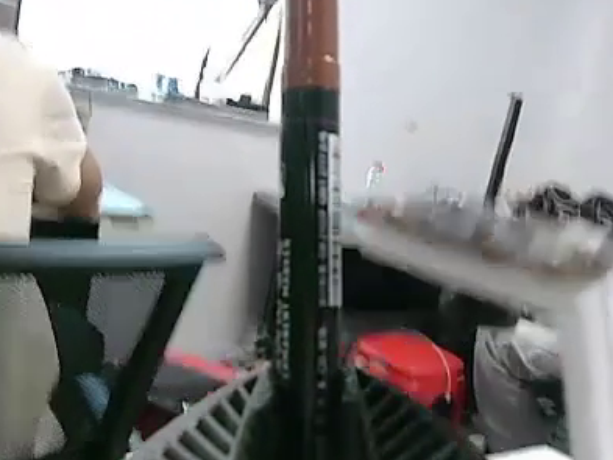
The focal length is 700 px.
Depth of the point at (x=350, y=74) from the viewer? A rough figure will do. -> 280 centimeters.
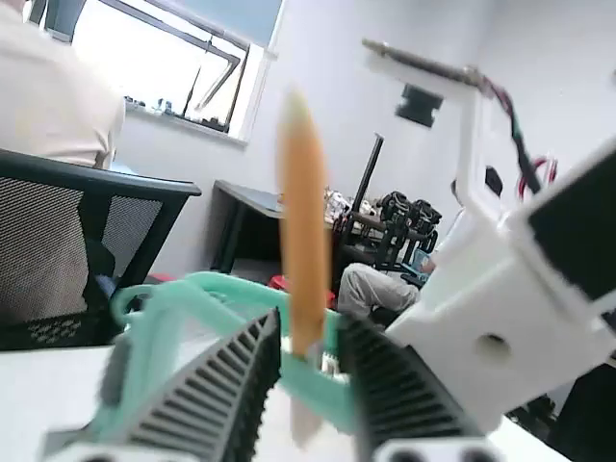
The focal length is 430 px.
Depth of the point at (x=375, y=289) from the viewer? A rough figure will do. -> 202 centimeters.
